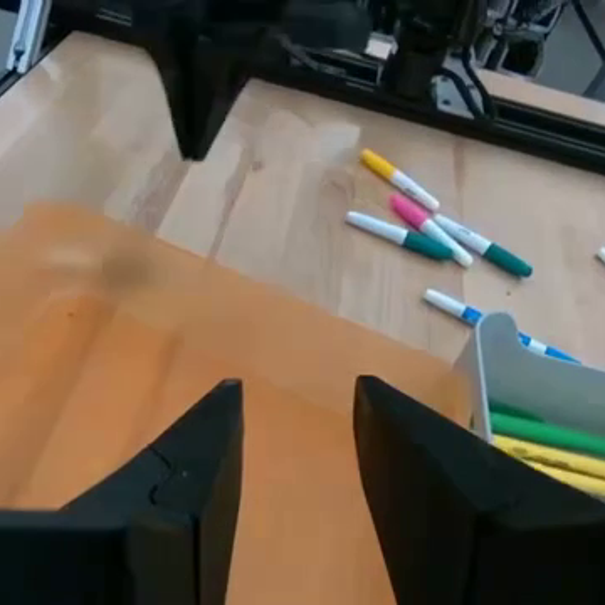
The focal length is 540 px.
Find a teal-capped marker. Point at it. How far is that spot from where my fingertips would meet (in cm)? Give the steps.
Where the fingertips would meet: at (293, 397), depth: about 10.9 cm
Teal-capped marker: at (494, 252), depth: about 43.5 cm
Forward = object depth - fingertip depth = 43.5 - 10.9 = 32.6 cm
Right of the fingertips: about 19.4 cm
Down from the fingertips: about -6.0 cm
Straight-line distance = sqrt(forward^2 + right^2 + down^2) = sqrt(32.6^2 + 19.4^2 + (-6.0)^2) = 38.4 cm
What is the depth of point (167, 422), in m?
0.302
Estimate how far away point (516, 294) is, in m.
0.420
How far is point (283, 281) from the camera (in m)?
0.388
